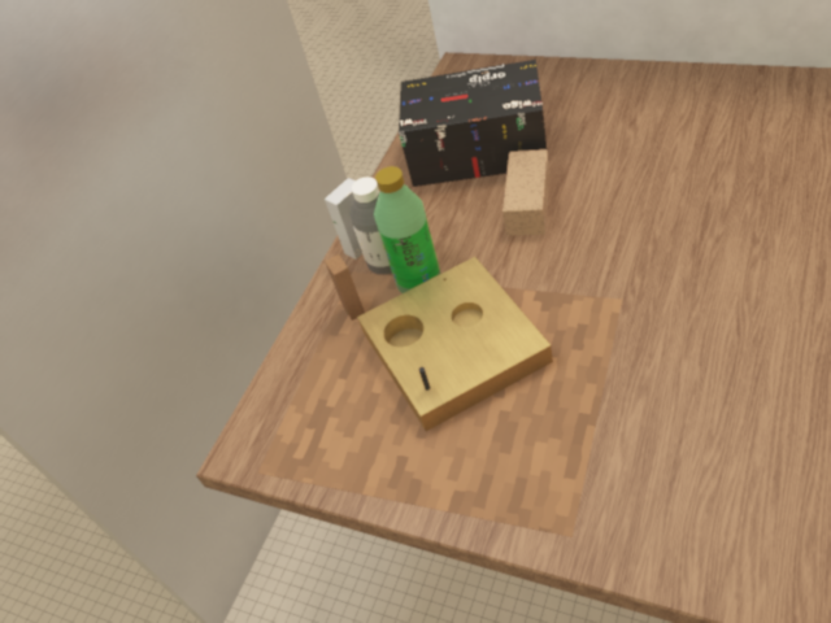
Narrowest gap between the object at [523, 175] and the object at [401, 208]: 9.8 cm
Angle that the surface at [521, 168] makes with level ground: 0 degrees
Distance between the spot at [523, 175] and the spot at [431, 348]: 28.2 cm
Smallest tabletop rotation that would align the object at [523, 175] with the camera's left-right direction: 81 degrees
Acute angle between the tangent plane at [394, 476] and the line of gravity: 90 degrees
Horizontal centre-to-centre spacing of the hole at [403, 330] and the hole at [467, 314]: 7.5 cm
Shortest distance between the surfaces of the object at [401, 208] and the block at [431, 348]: 0.8 cm
